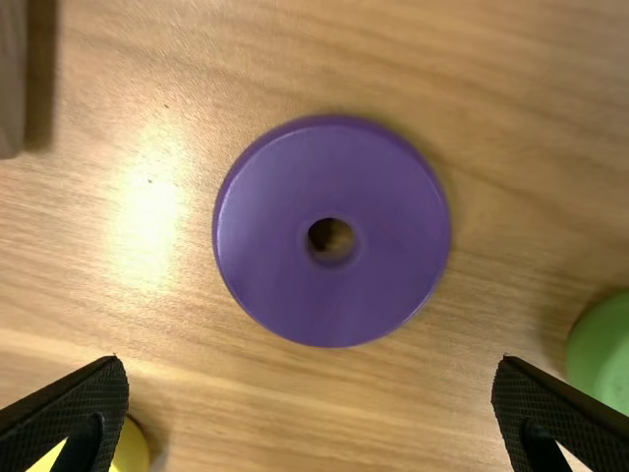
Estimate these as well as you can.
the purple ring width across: 7.4 centimetres.
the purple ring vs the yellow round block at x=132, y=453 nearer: The purple ring.
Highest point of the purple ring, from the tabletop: 2.1 centimetres.
